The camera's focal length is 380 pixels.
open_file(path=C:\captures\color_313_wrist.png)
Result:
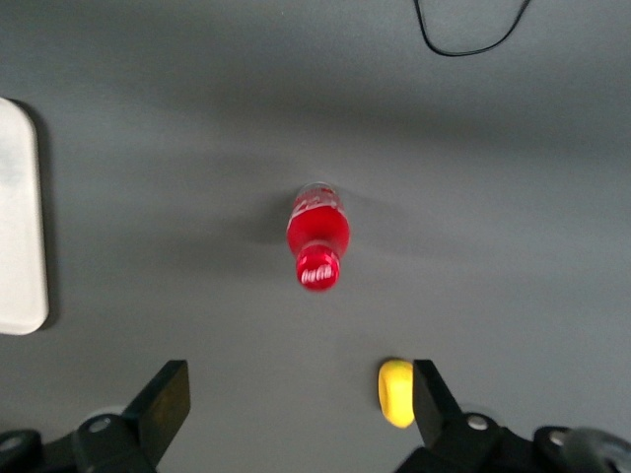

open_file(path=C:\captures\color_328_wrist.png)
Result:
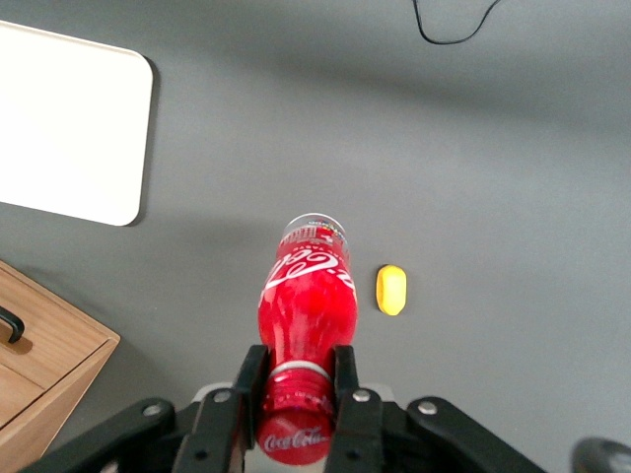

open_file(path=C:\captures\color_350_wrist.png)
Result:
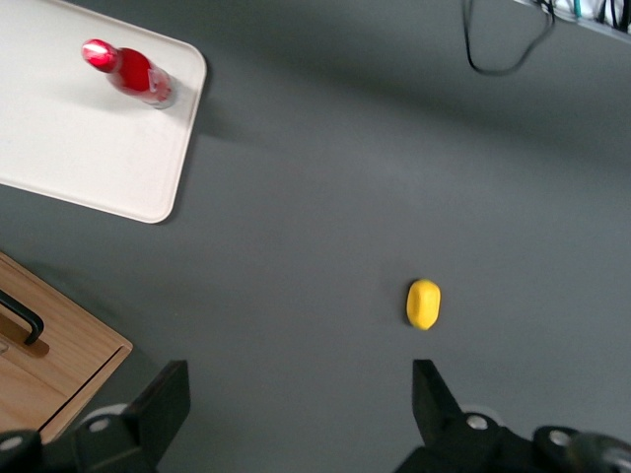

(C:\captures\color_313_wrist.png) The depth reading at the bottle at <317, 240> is 0.26 m.
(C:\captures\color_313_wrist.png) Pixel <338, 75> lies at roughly 0.37 m from the camera.
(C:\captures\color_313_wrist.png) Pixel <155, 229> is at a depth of 0.42 m.
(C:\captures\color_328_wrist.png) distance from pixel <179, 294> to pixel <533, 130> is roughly 0.62 m
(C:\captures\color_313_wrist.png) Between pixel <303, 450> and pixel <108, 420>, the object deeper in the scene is pixel <303, 450>.
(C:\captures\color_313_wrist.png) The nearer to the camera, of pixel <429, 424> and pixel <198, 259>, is pixel <429, 424>.
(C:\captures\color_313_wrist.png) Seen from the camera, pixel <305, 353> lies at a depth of 0.47 m.
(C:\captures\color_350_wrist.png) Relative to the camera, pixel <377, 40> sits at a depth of 0.56 m.
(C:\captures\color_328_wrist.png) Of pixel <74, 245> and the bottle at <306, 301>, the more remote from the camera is pixel <74, 245>.
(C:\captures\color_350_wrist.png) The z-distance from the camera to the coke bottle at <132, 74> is 0.42 m.
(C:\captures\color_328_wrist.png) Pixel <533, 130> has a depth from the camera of 0.58 m.
